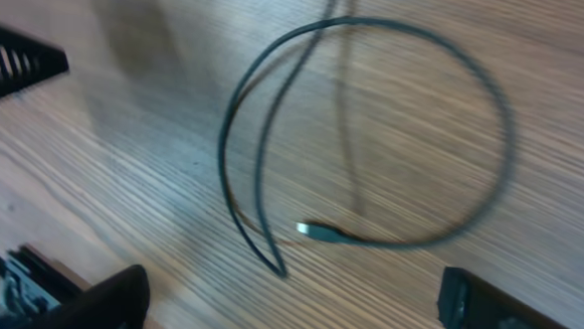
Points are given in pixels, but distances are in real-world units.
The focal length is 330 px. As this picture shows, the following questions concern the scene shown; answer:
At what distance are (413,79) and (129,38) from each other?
22.7cm

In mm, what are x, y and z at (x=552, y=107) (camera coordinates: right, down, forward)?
(134, -29, 163)

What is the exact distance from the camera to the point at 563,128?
163 millimetres

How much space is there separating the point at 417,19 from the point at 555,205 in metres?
0.127

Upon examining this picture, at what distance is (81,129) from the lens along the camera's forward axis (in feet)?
1.066

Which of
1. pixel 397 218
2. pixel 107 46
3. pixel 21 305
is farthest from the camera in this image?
pixel 21 305

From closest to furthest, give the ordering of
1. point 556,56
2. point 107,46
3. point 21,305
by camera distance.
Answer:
1. point 556,56
2. point 107,46
3. point 21,305

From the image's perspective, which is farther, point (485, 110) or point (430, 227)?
point (430, 227)

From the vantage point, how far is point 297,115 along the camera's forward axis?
0.224m

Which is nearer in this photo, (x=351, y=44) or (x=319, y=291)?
(x=351, y=44)

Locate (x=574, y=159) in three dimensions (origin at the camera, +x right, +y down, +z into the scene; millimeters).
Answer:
(147, -3, 165)

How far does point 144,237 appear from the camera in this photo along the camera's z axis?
329 millimetres

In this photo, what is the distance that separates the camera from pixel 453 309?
8.8 cm

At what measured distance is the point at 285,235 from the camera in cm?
25.5

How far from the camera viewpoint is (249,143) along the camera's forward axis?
0.808ft

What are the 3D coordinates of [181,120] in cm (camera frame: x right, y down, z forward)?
(-9.0, -3.6, 26.8)

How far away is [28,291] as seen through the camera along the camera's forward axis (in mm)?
409

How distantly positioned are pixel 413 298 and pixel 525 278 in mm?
69

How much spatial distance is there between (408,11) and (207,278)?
271 millimetres

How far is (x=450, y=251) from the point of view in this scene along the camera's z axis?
20.4cm

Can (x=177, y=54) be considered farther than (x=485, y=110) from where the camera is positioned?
Yes

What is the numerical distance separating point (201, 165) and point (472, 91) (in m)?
0.203

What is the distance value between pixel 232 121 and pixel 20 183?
12.96 inches
